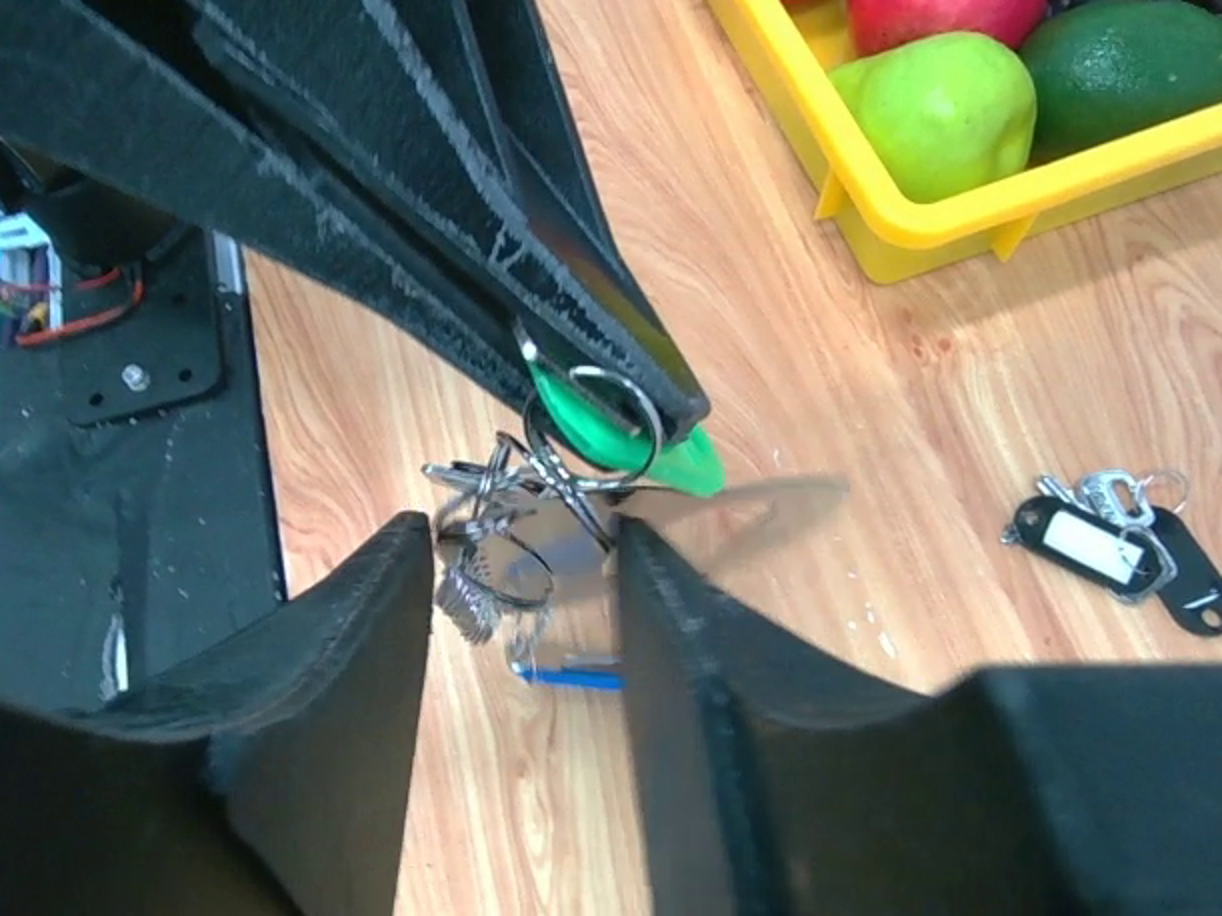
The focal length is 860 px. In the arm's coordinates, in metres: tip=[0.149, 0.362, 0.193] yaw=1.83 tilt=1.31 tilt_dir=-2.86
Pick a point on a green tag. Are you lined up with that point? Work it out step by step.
Green tag: pixel (689, 471)
Where the gripper would land, going straight down: (557, 682)
Offset right in the image ≈ 0.031 m
Offset up in the image ≈ 0.000 m
Image right, in the arm's axes = (cos(yaw), sin(yaw)) = (cos(1.83), sin(1.83)) = (-0.256, 0.967)
Image up, in the arm's axes = (-sin(yaw), cos(yaw)) = (-0.967, -0.256)
Move = offset right × image right + offset up × image up = 0.031 × (-0.256, 0.967) + 0.000 × (-0.967, -0.256) = (-0.008, 0.030) m
Goal = tip + move = (0.149, 0.362) + (-0.008, 0.030) = (0.141, 0.392) m
Length of the move = √((-0.008)² + 0.030²) = 0.031 m
Lined up (within 0.02 m)? 0.031 ≥ 0.02, so no
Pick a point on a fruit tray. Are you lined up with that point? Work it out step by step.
Fruit tray: pixel (911, 237)
Where the gripper would land, going straight down: (557, 682)
Offset right in the image ≈ 0.130 m
Offset up in the image ≈ 0.142 m
Image right, in the arm's axes = (cos(yaw), sin(yaw)) = (cos(1.83), sin(1.83)) = (-0.256, 0.967)
Image up, in the arm's axes = (-sin(yaw), cos(yaw)) = (-0.967, -0.256)
Move = offset right × image right + offset up × image up = 0.130 × (-0.256, 0.967) + 0.142 × (-0.967, -0.256) = (-0.171, 0.089) m
Goal = tip + move = (0.149, 0.362) + (-0.171, 0.089) = (-0.022, 0.451) m
Length of the move = √((-0.171)² + 0.089²) = 0.193 m
Lined up (within 0.02 m)? 0.193 ≥ 0.02, so no
